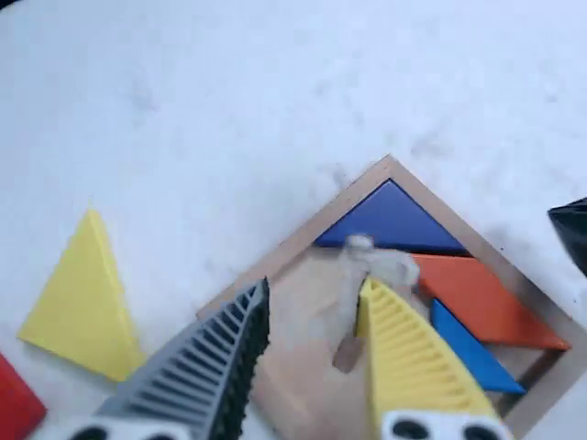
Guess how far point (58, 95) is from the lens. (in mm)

251 millimetres

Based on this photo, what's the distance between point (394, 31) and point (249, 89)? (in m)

0.091 metres

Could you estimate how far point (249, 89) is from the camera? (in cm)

23.8 centimetres

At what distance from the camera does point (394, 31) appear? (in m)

0.242 metres

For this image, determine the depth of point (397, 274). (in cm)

18.0 centimetres

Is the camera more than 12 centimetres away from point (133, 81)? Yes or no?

yes

